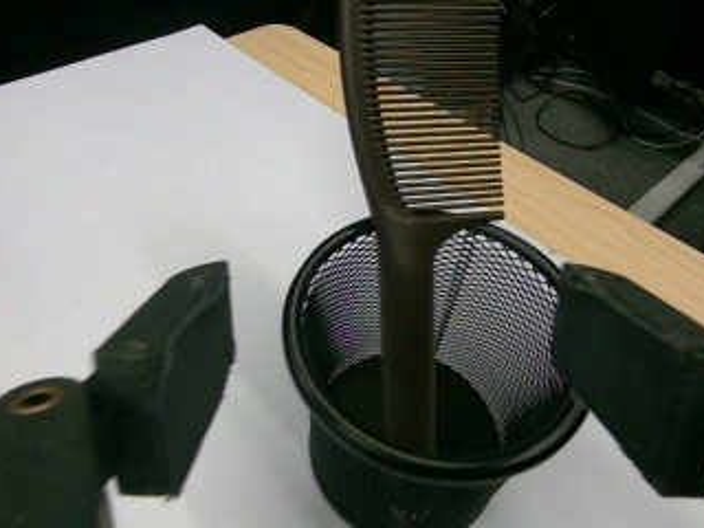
Out of pixel (163, 401) and pixel (322, 130), the one further from the camera is pixel (322, 130).
Out of pixel (548, 133) and pixel (190, 366), the one further from the camera is pixel (548, 133).
Out of pixel (236, 45) and pixel (249, 168), the one further from the camera is pixel (236, 45).
